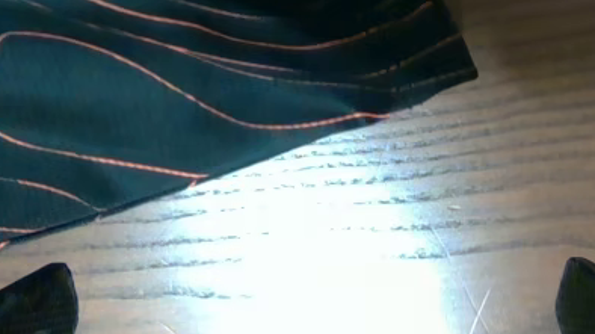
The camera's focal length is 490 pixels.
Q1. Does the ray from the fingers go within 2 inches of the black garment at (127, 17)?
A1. no

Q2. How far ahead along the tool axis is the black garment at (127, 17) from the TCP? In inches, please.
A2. 2.5 inches more.

